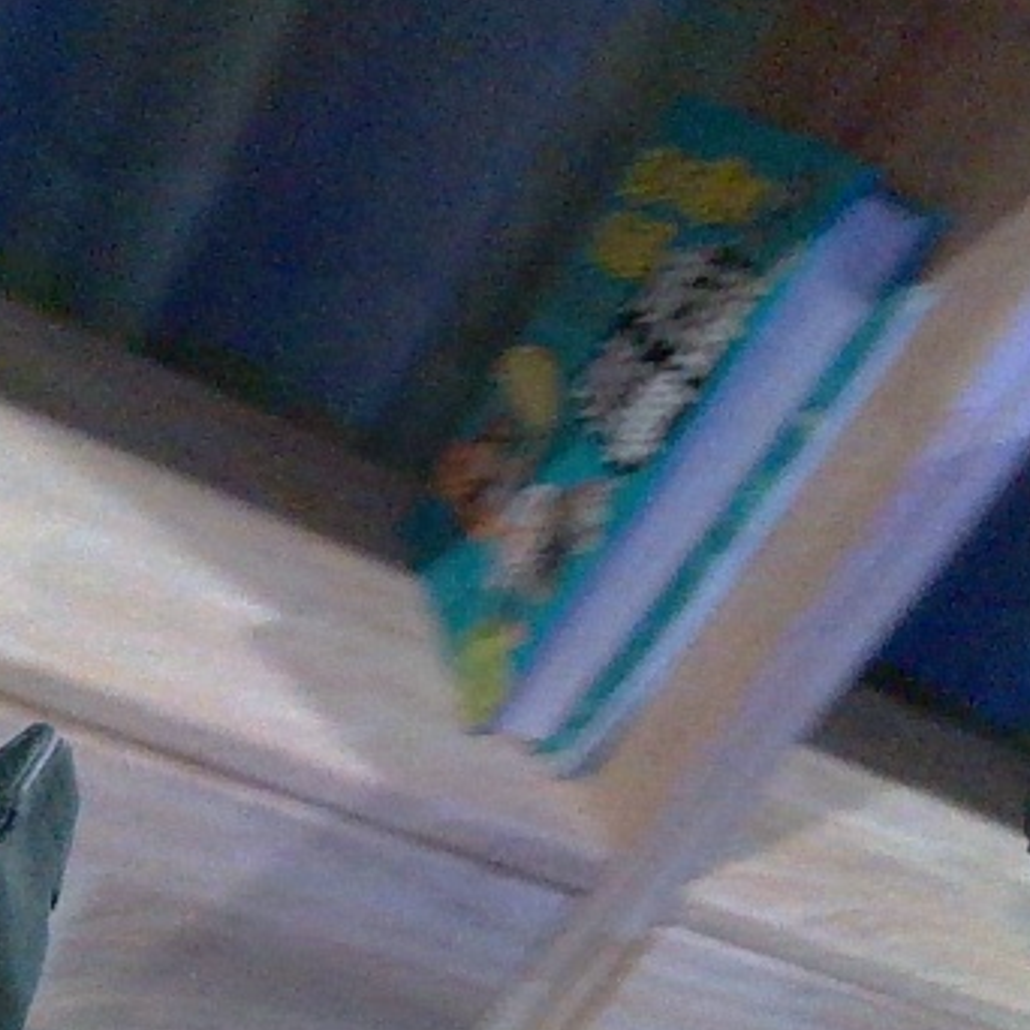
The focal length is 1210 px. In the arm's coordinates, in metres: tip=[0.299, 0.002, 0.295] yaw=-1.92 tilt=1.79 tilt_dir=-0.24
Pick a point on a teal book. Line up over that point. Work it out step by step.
Teal book: pixel (664, 438)
Where the gripper would land: below the image
Offset right in the image ≈ 0.085 m
Offset up in the image ≈ 0.327 m
Image right, in the arm's axes = (cos(yaw), sin(yaw)) = (cos(-1.92), sin(-1.92)) = (-0.342, -0.940)
Image up, in the arm's axes = (-sin(yaw), cos(yaw)) = (0.940, -0.342)
Move = offset right · image right + offset up · image up = 0.085 · (-0.342, -0.940) + 0.327 · (0.940, -0.342) = (0.278, -0.192) m
Target = tip + move = (0.299, 0.002) + (0.278, -0.192) = (0.577, -0.190) m
Length of the move = √(0.278² + (-0.192)²) = 0.338 m
Already lined up (within 0.02 m)? 0.338 ≥ 0.02, so no
